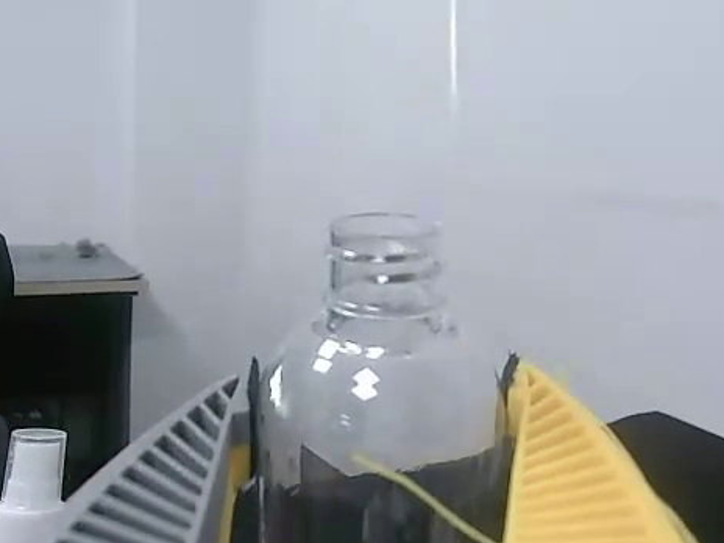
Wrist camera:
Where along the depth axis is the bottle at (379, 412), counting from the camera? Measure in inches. 4.4 in
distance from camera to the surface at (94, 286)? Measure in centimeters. 159.4 cm
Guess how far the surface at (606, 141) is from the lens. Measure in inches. 30.3 in
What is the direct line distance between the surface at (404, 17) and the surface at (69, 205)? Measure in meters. 1.028 m
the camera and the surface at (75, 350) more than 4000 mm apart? No
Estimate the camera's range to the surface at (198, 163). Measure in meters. 1.675 m
